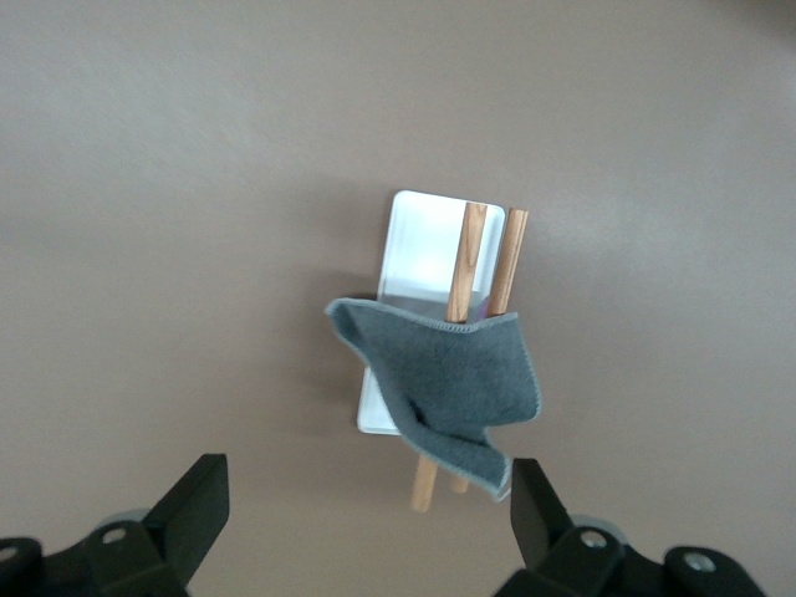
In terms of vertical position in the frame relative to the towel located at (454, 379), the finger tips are further down.
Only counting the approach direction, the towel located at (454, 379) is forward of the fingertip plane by 19.0 cm.
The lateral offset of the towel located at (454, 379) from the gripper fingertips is 4.9 cm to the right.
